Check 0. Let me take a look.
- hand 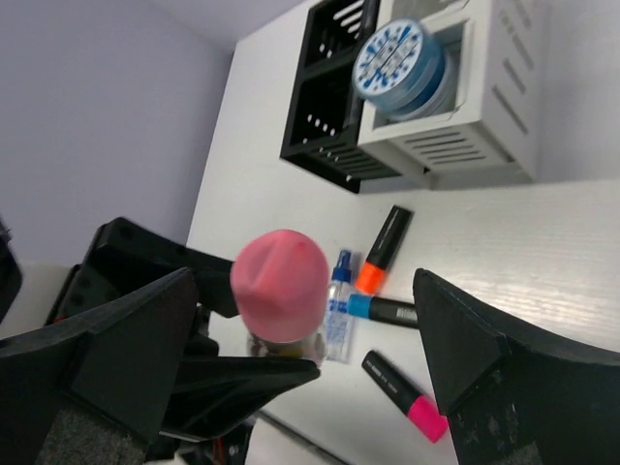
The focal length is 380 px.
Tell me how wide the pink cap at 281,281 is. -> 0.043 m
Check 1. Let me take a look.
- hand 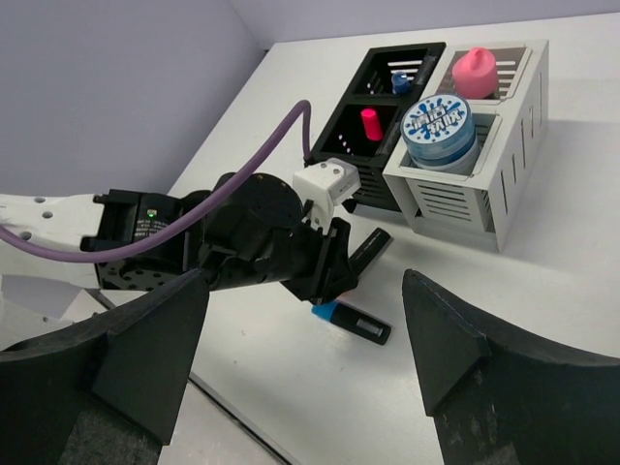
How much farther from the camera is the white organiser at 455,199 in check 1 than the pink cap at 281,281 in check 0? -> 0.227 m
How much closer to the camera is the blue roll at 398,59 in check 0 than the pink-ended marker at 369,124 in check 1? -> 0.187 m
